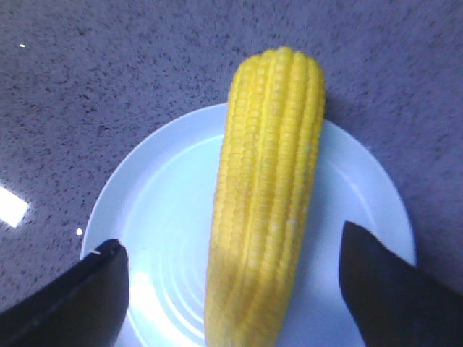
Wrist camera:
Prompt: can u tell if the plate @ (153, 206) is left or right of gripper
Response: left

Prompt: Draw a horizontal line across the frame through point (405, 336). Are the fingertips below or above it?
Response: above

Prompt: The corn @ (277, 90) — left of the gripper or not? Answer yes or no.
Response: no

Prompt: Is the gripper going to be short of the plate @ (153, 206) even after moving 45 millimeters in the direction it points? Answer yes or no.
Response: yes

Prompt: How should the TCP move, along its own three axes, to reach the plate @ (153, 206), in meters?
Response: left by 0.053, down by 0.035, forward by 0.108

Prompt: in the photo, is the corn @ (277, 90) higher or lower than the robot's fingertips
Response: higher

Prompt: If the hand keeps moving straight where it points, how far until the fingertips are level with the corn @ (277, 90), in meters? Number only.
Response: 0.071

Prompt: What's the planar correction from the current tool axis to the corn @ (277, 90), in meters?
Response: right by 0.019, up by 0.045

